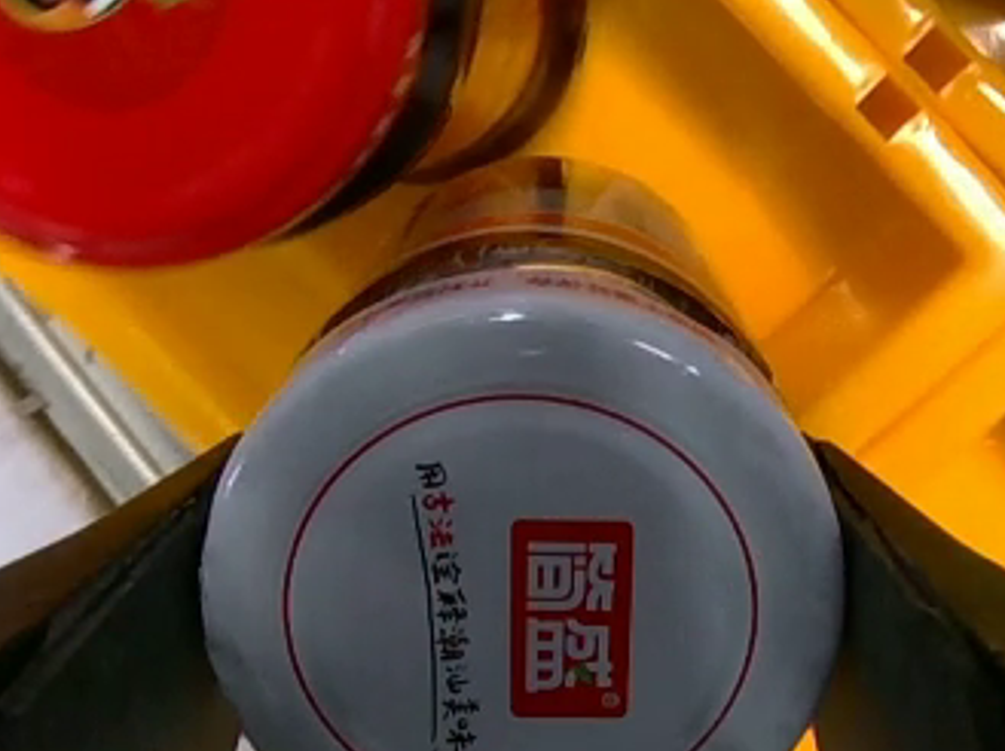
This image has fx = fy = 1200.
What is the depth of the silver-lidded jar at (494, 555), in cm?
11.1
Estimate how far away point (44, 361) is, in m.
0.277
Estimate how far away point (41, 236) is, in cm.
12.5
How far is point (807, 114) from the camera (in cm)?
22.4
